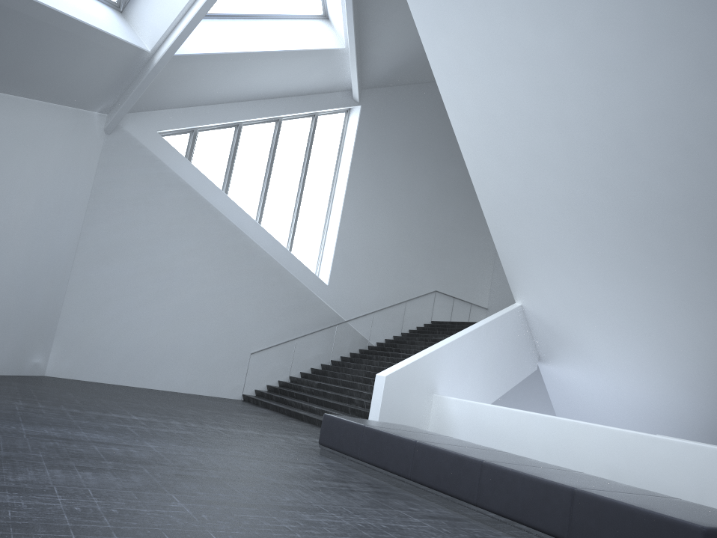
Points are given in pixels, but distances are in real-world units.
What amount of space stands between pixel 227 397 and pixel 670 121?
12.7 metres

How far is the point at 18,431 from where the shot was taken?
22.5 feet

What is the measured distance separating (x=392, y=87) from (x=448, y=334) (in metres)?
8.39

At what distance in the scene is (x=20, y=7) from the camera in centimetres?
978

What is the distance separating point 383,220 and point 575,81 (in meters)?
11.9

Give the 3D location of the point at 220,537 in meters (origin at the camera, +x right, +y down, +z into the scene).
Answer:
(-0.88, 1.72, 4.25)

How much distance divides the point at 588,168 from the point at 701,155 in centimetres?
233

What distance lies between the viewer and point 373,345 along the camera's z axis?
71.0 ft

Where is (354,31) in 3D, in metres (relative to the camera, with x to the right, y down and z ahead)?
(-0.10, -5.99, 16.68)

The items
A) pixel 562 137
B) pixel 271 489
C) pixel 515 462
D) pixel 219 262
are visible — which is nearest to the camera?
pixel 271 489

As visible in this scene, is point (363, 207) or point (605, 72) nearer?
point (605, 72)

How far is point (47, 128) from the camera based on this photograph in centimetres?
1283

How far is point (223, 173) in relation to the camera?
1821cm

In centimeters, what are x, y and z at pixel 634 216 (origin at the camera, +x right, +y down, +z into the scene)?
(469, -89, 1126)

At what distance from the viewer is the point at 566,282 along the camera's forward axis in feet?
47.5

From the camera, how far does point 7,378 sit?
481 inches

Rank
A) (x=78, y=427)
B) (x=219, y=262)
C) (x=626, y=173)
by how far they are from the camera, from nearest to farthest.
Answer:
1. (x=78, y=427)
2. (x=626, y=173)
3. (x=219, y=262)

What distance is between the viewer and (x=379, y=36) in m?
18.4

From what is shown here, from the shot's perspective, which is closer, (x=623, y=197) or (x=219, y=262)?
(x=623, y=197)

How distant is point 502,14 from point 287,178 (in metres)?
10.2

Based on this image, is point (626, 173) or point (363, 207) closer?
point (626, 173)

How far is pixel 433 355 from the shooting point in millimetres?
13581

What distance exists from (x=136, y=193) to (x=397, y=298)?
9.74 meters
